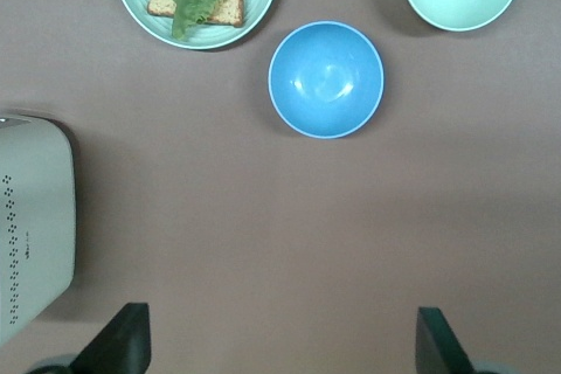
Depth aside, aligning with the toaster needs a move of 305 millimetres left and 29 millimetres up.
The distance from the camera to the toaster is 456 millimetres.
